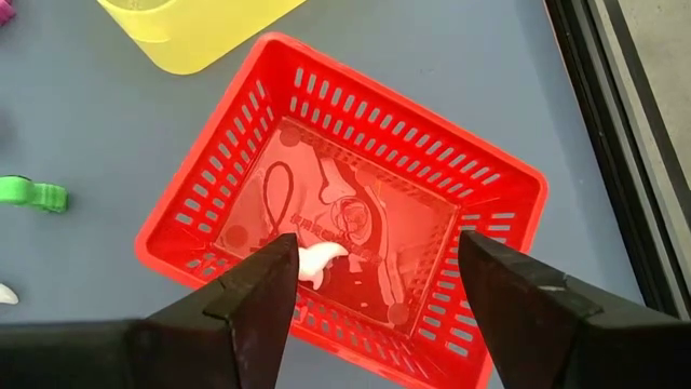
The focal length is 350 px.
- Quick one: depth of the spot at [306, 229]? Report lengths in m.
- about 0.197 m
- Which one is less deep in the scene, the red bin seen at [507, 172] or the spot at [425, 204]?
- the red bin seen at [507, 172]
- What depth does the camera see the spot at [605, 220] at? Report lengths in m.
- about 0.237 m
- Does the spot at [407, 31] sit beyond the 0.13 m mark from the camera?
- yes
